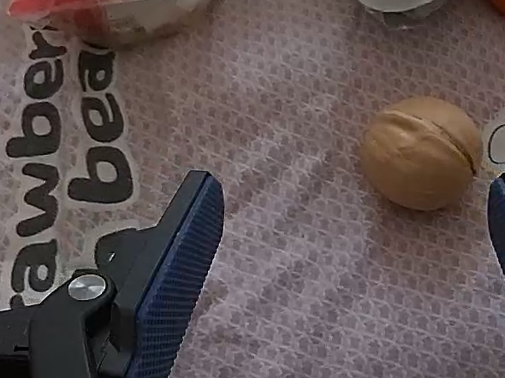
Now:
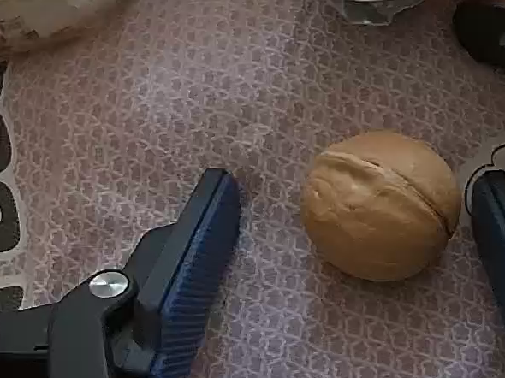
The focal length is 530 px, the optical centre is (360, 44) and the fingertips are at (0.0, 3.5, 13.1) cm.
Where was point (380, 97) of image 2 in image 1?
[420, 72]
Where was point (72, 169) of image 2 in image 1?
[178, 134]
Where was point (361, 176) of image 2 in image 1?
[408, 127]
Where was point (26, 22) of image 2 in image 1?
[136, 20]
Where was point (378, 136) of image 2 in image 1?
[420, 100]
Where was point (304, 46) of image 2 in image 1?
[360, 35]
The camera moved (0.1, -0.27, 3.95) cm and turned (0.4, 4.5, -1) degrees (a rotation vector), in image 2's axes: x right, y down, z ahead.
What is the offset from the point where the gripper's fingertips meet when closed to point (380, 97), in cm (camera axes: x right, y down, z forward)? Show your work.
Match in image 1: (420, 72)
Lens distortion: small
With the camera's turn undone = (420, 72) rotated by (-0.4, -4.5, 1) degrees = (378, 76)
Disparity in y = 76 − 97 = -21 px
Pixels from centre = 76 − 44 = 32 px
Depth = (focal length × move down − pixels from centre × move ahead) ÷ disparity = (530 × (-0.27) − 32 × 3.95) ÷ (-21) = (-143.1 − 126.4) ÷ (-21) = -269.5 ÷ (-21) = 12.8 cm
Right of the camera = (x − centre x) × depth ÷ focal length = (380 − 360) × 12.8 ÷ 530 = 0.5 cm
Down from the camera = (y − centre y) × depth ÷ focal length = (97 − 44) × 12.8 ÷ 530 = 1.3 cm
From the fingertips = (right, down, depth) − fingertips = (0.5, 1.3, 12.8) − (0.0, 3.5, 13.1) = (0.5, -2.2, -0.3) cm
Between the fingers? no
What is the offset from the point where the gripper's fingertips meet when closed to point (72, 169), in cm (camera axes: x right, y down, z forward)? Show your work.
Match in image 1: (178, 134)
Lens distortion: too large to triangulate
Depth by eye ≈ 11.6 cm
Right of the camera ≈ -7.2 cm
Down from the camera ≈ 3.1 cm
From the fingertips = (right, down, depth) − fingertips = (-7.2, 3.1, 11.6) − (0.0, 3.5, 13.1) = (-7.2, -0.4, -1.5) cm
Between the fingers? no
